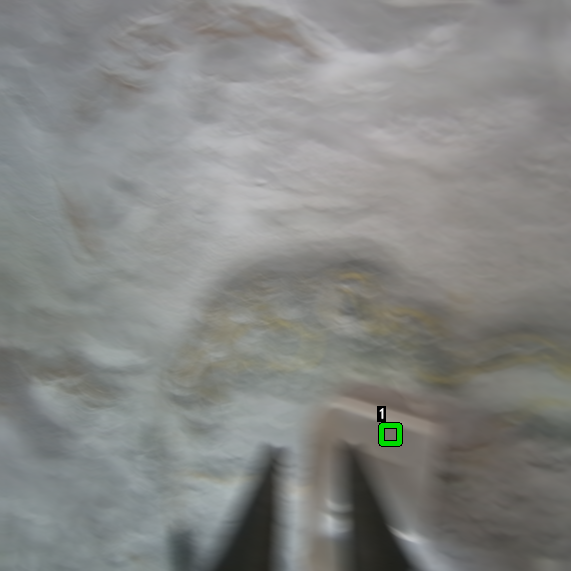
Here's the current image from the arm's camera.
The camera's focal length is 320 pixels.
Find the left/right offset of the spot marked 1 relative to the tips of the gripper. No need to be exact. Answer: 26 millimeters to the right
